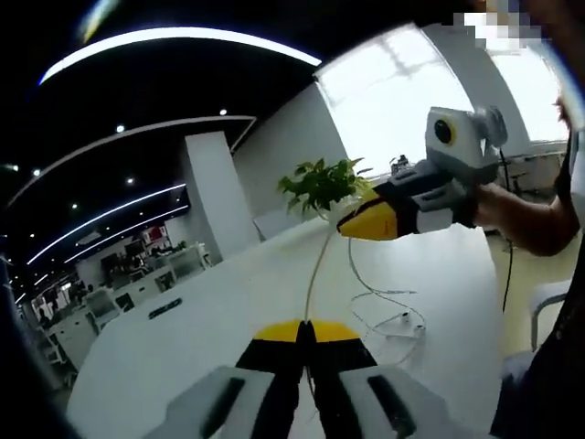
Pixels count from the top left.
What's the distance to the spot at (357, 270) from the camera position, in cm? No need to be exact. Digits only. 39
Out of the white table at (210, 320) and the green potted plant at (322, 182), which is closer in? white table
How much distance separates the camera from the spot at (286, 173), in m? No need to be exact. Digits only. 3.08
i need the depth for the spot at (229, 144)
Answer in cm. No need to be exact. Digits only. 347
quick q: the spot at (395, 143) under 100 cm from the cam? no
